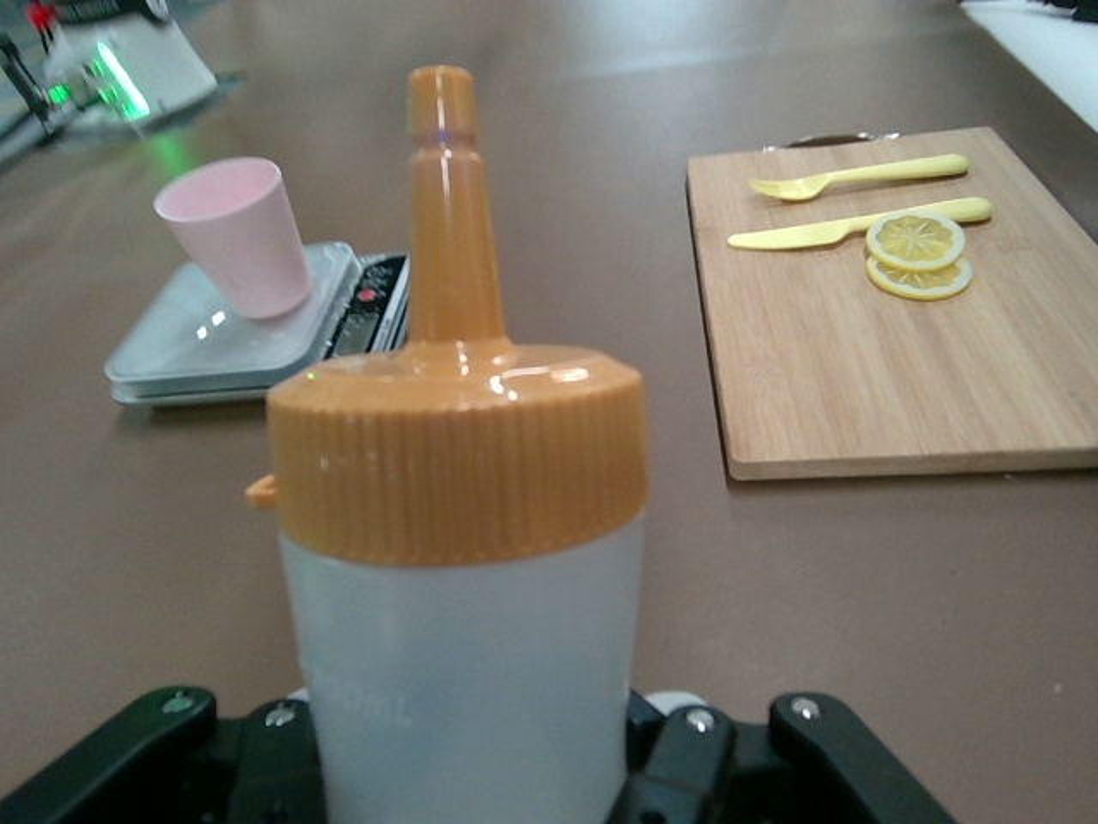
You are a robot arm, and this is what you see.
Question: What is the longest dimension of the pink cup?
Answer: approx. 10.3 cm

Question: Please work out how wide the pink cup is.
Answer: approx. 6.5 cm

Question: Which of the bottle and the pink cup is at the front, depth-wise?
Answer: the bottle

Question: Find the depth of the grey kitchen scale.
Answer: approx. 43.8 cm

